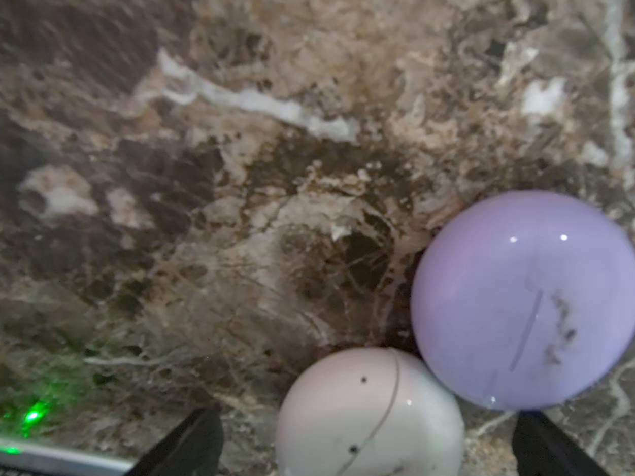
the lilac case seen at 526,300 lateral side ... right
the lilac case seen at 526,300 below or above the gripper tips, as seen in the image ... above
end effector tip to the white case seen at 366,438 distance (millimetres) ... 18
